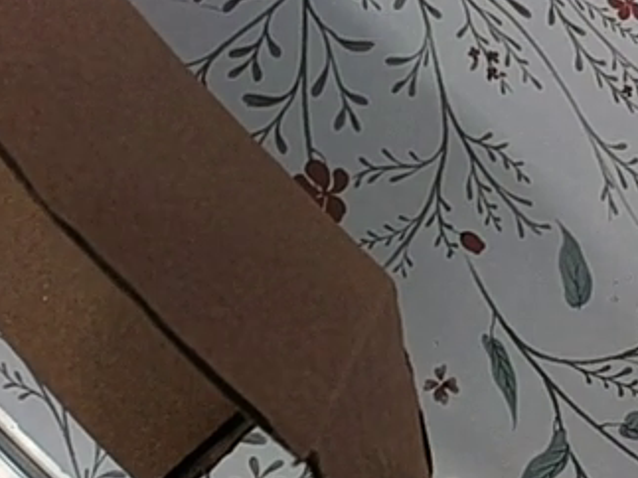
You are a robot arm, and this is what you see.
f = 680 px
3D distance between the spot at (514, 44) and the spot at (441, 184): 5cm
the spot at (496, 247) z-depth: 20cm
lens-to-spot at (469, 52) distance: 20cm
est. distance the spot at (273, 76) to the spot at (621, 283): 13cm
camera depth of the spot at (218, 78): 20cm
measured depth of the spot at (514, 44): 20cm
the spot at (273, 76) camera distance: 20cm
